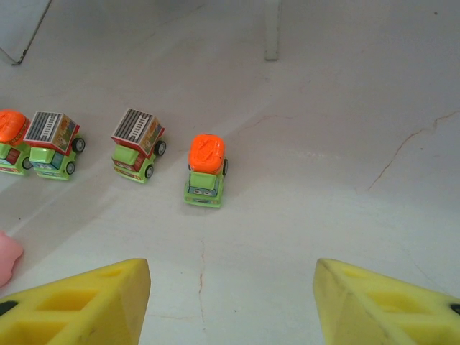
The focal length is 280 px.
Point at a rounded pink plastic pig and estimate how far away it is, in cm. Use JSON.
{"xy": [11, 251], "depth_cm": 21.4}
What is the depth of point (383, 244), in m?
0.200
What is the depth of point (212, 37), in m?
0.294
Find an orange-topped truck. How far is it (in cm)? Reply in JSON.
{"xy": [208, 163], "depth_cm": 20.1}
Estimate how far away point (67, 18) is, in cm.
33.2
